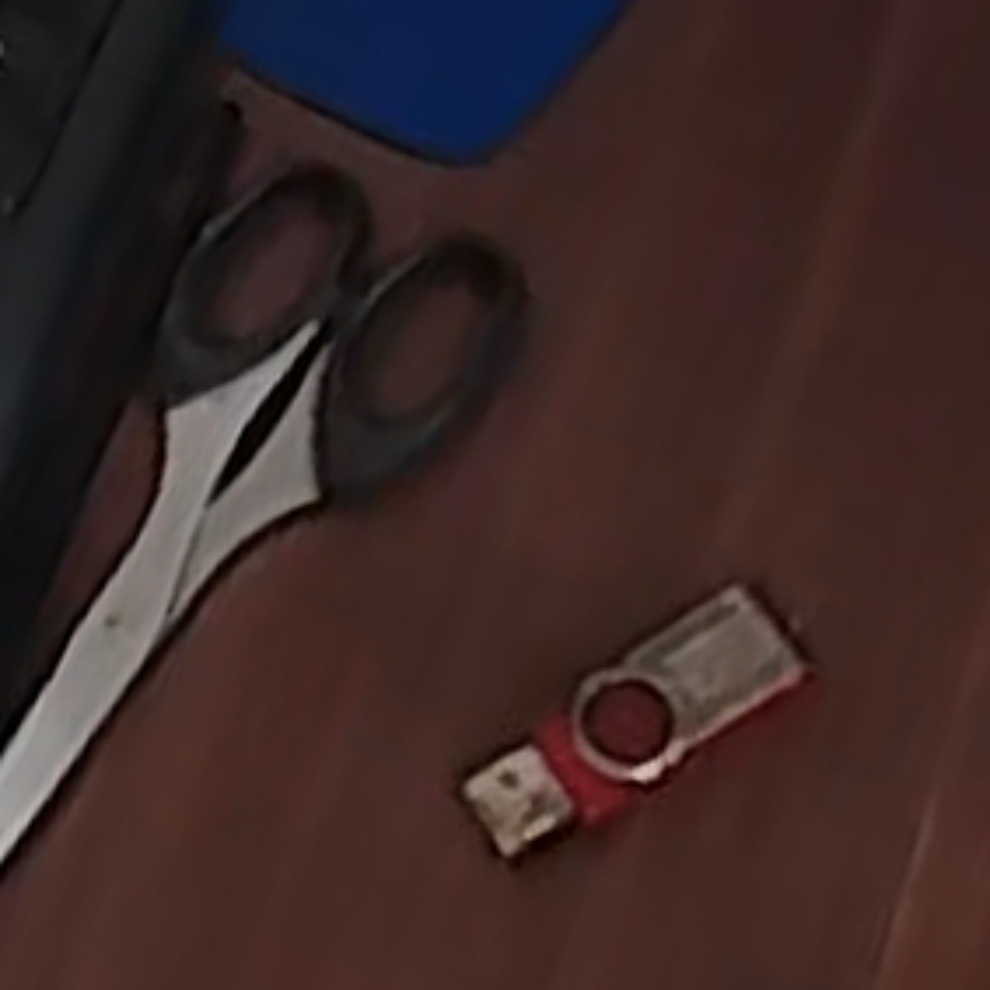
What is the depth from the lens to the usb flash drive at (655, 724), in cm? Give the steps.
Opposite edges: (478, 831), (784, 622)
Actual size across the line of sight ~ 5.4 cm
Size in pixels = sqrt((784 - 478)**2 + (831 - 622)**2) = 371 px
Focal length ~ 2720 px
Depth = focal length * actual size / size in pixels = 2720 * 5.4 / 371 = 39.6 cm
